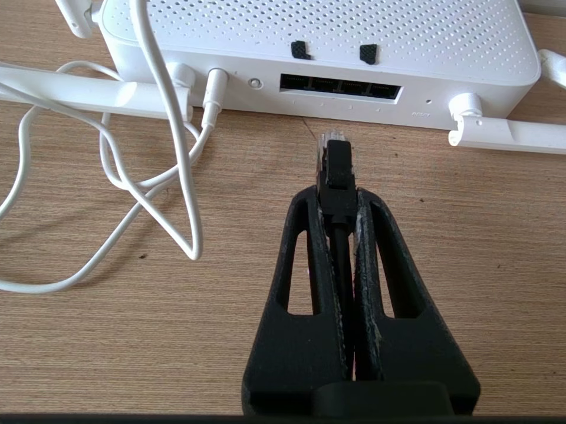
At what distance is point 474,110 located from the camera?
0.164 meters

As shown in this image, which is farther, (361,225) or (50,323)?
(50,323)

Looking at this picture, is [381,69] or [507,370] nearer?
[507,370]

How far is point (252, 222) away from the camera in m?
0.160

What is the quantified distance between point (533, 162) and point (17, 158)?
0.235 m

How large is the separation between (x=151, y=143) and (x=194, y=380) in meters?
0.102

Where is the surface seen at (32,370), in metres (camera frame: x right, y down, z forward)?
(-0.084, 0.054, 0.133)

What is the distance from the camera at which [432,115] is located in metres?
0.179

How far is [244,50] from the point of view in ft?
0.523

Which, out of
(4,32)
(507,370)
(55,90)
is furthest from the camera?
(4,32)

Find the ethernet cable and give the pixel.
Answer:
(336, 162)

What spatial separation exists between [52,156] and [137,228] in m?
0.052

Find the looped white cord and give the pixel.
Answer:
(161,176)

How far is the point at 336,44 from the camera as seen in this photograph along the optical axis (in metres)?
0.164

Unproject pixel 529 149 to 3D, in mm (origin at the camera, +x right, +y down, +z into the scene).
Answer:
(107, -27, 160)

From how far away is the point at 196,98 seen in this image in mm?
179

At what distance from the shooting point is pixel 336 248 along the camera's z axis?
0.105 meters

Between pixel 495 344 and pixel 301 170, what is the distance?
10.5 centimetres

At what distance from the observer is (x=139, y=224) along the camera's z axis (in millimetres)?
157
